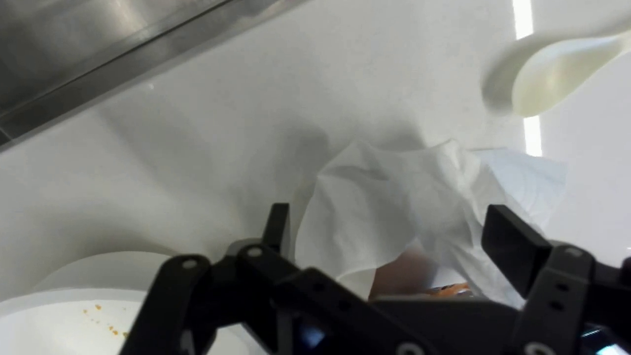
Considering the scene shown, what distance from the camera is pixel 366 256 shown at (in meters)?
0.197

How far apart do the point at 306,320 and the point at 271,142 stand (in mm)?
111

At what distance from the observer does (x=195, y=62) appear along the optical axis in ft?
0.516

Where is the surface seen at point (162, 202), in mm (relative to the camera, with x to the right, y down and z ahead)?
(-83, 13, 193)

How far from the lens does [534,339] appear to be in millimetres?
72

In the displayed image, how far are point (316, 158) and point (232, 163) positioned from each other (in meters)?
0.044

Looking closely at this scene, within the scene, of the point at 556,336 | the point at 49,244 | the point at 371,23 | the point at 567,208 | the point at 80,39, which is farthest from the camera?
the point at 80,39

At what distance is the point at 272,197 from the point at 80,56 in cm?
22.4

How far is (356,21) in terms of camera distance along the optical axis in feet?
0.522

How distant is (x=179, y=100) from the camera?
0.542 feet

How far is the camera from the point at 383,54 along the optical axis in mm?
168

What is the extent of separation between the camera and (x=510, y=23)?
0.556ft

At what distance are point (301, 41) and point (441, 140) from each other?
0.308 feet

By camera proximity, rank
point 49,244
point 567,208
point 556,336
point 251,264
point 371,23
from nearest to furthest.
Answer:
point 556,336 → point 251,264 → point 371,23 → point 49,244 → point 567,208

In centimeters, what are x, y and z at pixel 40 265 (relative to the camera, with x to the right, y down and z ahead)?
(-15.5, 4.9, 20.3)

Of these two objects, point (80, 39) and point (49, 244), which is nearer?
point (49, 244)

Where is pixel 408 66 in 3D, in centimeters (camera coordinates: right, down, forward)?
(4.4, -5.4, 17.3)

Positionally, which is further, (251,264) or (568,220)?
(568,220)

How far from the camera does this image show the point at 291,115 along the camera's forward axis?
17.8 cm

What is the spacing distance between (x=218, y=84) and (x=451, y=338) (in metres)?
0.137

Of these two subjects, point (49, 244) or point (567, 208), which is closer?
point (49, 244)

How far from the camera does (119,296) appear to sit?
0.531 feet

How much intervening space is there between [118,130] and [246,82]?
6.4 centimetres
